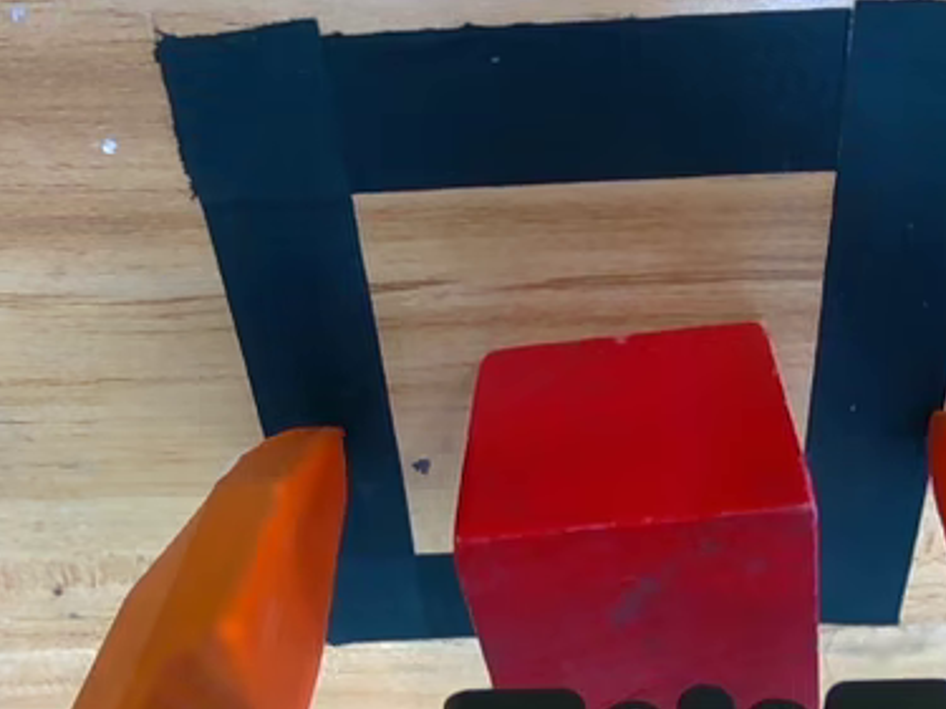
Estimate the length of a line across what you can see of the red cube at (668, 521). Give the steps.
Physical size: about 3.9 cm
Edges: (454, 533), (814, 513)
Apparent size = sqrt((814 - 454)^2 + (533 - 513)^2) = 361 px
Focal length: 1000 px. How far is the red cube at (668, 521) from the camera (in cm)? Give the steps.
Distance from the camera = focal length * physical size / apparent size = 1000 * 3.9 / 361 = 10.8 cm
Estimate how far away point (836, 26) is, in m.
0.116
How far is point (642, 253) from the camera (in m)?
0.133
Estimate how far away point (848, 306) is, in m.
0.137
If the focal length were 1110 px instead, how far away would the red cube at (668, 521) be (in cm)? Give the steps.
Distance from the camera = focal length * physical size / apparent size = 1110 * 3.9 / 361 = 12.0 cm
